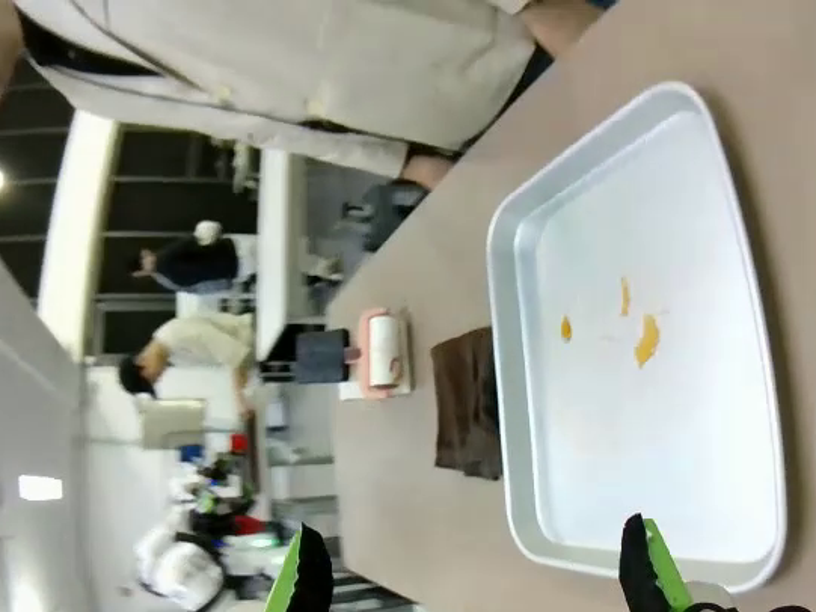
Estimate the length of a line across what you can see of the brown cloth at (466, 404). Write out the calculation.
Actual size ~ 16.7 cm
Edge pixels: (463, 334), (469, 474)
Apparent size = sqrt((469 - 463)**2 + (474 - 334)**2) = 140 px
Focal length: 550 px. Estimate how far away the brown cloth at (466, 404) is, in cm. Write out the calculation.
Depth = focal length * actual size / apparent size = 550 * 16.7 / 140 = 65.6 cm
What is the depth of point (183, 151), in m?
5.942
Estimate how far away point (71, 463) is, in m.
4.401
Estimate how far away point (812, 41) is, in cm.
25.1
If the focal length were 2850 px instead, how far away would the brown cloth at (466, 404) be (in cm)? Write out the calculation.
Depth = focal length * actual size / apparent size = 2850 * 16.7 / 140 = 340.0 cm
